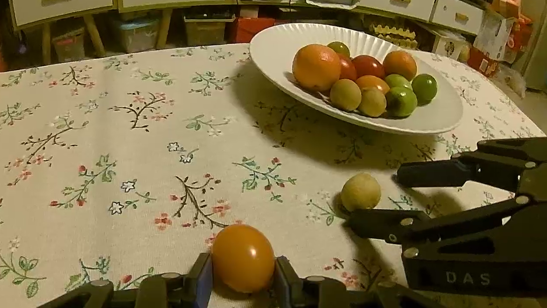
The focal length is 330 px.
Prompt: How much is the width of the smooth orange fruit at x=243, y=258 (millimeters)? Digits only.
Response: 29

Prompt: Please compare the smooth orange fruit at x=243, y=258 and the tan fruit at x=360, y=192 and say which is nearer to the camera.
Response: smooth orange fruit

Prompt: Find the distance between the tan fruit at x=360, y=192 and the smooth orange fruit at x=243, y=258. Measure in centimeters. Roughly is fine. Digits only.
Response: 9

